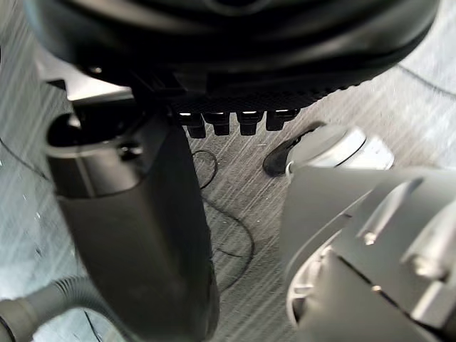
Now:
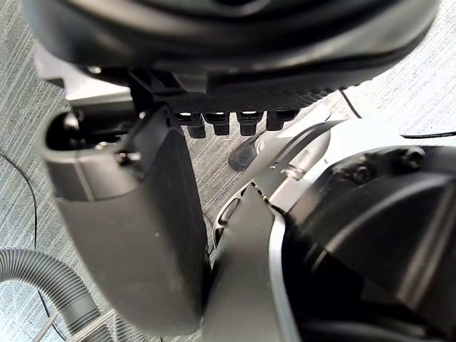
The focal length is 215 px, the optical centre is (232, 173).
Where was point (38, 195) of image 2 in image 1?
hidden
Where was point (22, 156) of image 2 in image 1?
hidden
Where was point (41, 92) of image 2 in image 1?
hidden
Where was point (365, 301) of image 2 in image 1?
out of view
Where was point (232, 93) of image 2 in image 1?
on the gripper
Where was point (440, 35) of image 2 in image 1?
out of view
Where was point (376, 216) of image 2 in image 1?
out of view
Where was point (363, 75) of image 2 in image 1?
on the gripper
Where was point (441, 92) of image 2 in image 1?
out of view
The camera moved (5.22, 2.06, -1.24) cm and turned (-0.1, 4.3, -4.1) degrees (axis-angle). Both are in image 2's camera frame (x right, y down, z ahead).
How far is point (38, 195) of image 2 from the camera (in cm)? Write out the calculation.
Match in image 1: hidden, so can't triangulate
Depth by eye ≈ 70.6 cm
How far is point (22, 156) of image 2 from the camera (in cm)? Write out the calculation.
Match in image 1: hidden, so can't triangulate
Depth by eye ≈ 69.2 cm
